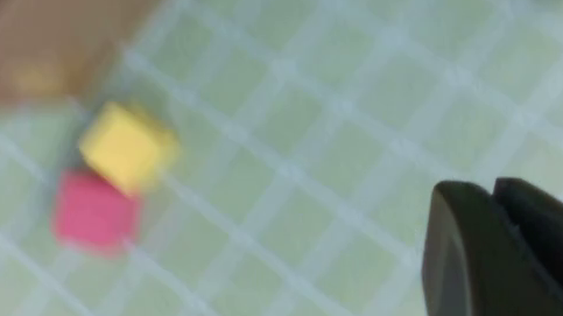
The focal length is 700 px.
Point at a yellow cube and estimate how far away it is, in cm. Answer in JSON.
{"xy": [128, 147], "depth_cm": 38.9}
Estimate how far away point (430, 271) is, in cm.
11.2
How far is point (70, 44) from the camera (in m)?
0.38
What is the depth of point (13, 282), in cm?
44.1
